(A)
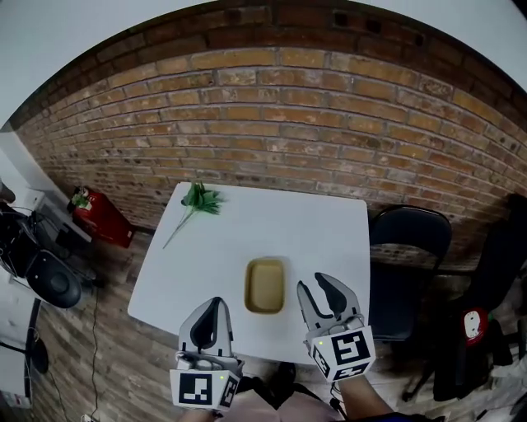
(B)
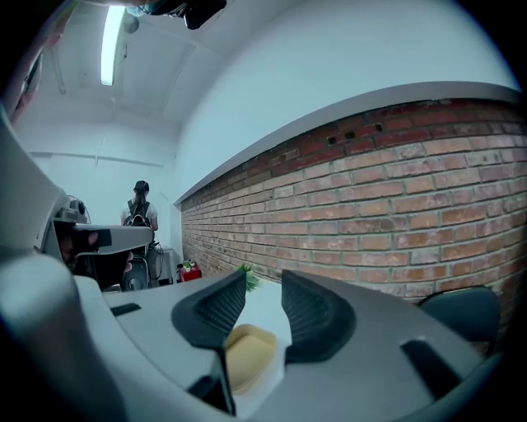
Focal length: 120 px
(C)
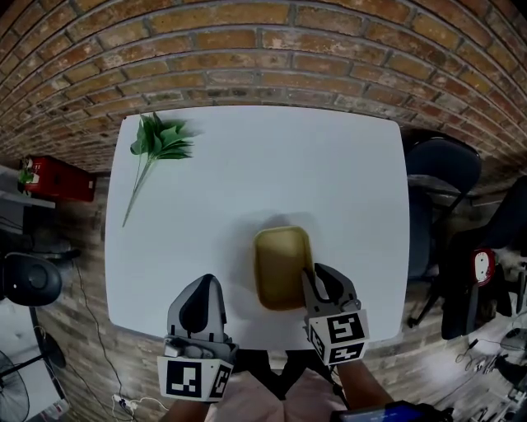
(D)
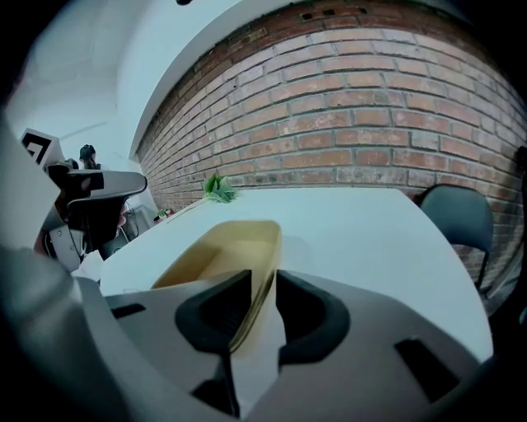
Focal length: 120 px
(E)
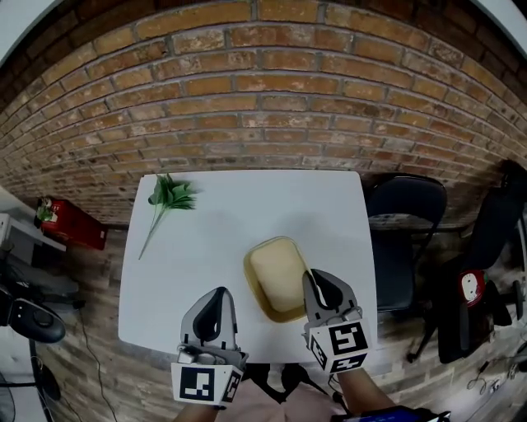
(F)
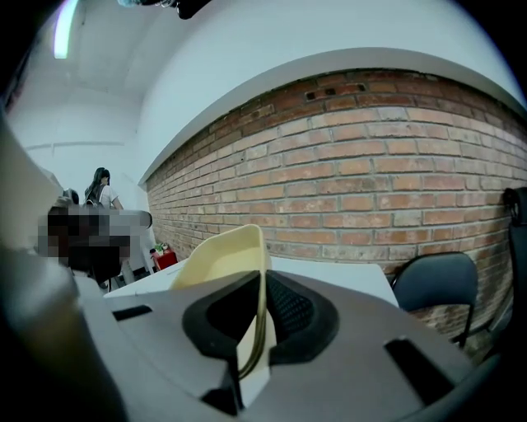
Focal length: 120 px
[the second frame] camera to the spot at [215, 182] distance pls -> Roughly 1034 millimeters from the viewpoint.
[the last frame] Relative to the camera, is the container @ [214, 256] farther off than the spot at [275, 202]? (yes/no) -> No
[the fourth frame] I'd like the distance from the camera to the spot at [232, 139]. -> It's 477 millimeters away.
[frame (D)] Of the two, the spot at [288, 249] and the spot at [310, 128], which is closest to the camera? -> The spot at [288, 249] is nearer the lens.
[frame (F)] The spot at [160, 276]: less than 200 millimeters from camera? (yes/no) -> No
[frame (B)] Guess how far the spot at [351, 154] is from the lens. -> It's roughly 379 millimeters from the lens.
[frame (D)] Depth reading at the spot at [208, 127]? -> I'd estimate 502 millimeters.
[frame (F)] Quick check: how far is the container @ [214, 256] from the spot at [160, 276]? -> Approximately 427 millimeters.
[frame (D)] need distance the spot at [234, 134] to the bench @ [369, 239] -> About 551 millimeters.
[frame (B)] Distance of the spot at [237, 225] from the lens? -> The depth is 809 millimeters.
